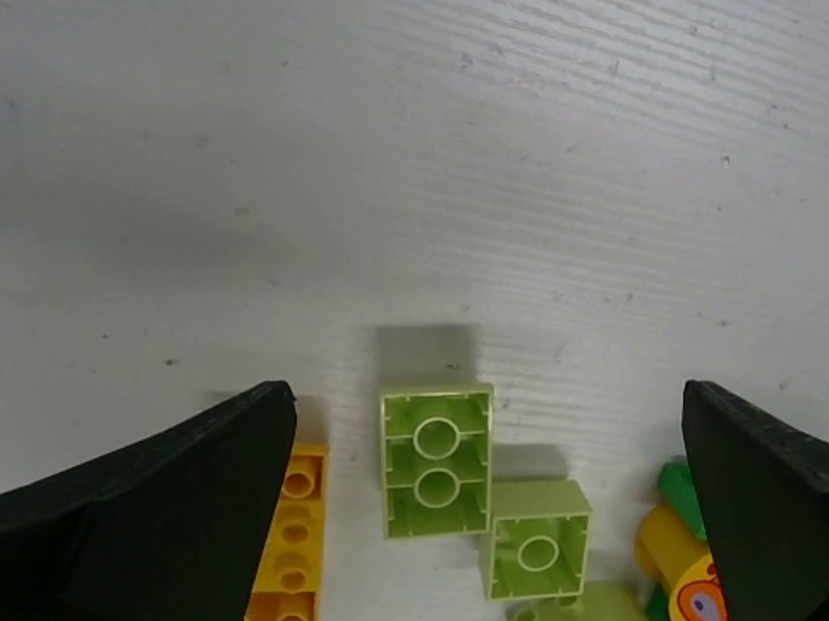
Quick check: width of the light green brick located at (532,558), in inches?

1.3in

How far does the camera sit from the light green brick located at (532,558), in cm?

21.2cm

